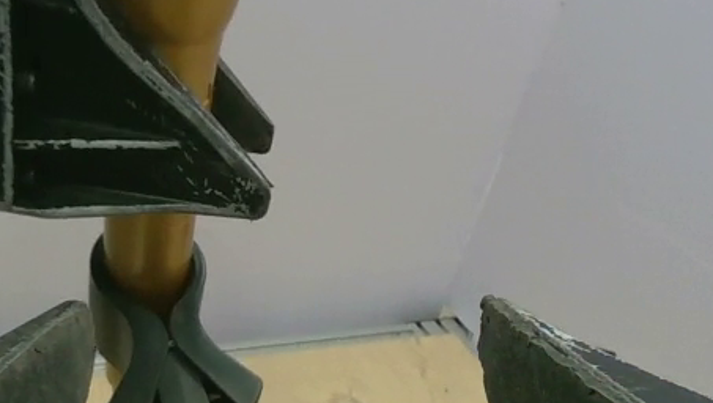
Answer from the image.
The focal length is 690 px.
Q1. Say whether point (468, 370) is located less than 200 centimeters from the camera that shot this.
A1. Yes

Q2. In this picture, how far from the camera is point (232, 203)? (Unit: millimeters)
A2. Roughly 213 millimeters

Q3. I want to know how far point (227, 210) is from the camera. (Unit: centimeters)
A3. Roughly 21.4 centimeters

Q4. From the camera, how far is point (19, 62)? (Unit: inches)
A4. Roughly 6.8 inches

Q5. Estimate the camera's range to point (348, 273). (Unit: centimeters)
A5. Roughly 80.8 centimeters

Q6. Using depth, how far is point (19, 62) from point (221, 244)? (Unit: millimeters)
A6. Roughly 545 millimeters

